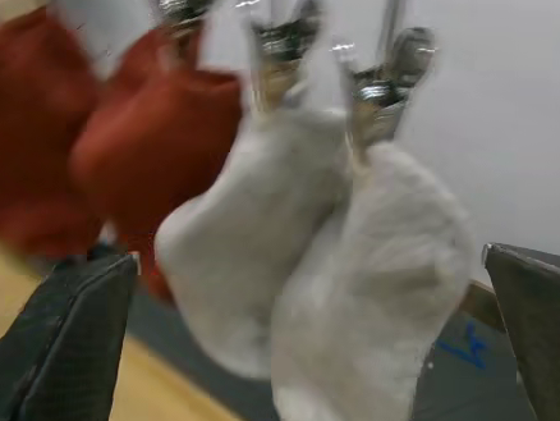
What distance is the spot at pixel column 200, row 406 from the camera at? That's 288 mm.
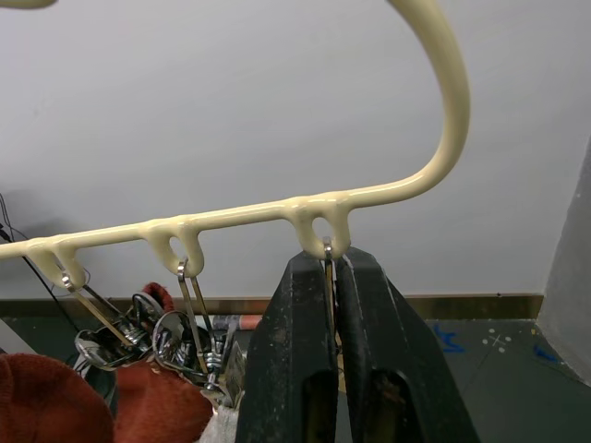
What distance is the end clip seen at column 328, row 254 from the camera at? That's 90 mm.
